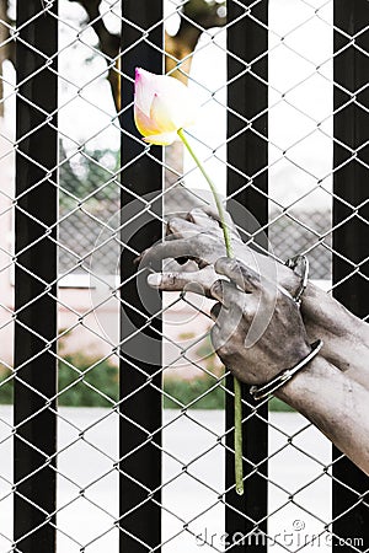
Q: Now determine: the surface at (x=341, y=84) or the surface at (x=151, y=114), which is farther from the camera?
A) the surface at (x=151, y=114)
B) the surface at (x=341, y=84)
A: B
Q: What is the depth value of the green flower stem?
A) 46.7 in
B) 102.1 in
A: A
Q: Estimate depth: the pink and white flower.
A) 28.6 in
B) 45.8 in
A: B
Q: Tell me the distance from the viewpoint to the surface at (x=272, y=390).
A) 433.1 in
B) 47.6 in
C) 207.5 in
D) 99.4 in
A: B
